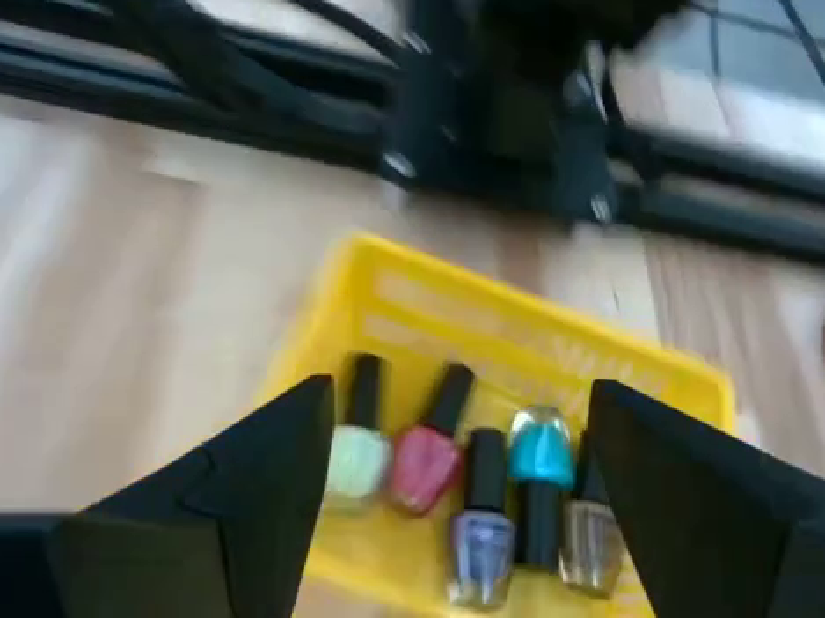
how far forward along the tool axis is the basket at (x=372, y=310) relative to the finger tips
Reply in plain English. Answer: Looking down the gripper's axis, the fingertips are behind the basket at (x=372, y=310) by 119 millimeters.
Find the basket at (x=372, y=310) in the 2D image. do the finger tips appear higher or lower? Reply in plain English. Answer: The finger tips are lower in the 2D image.
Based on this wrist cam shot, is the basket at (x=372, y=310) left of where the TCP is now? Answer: Yes
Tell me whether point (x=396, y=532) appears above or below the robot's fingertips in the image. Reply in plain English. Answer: Point (x=396, y=532) appears below the robot's fingertips in the image.
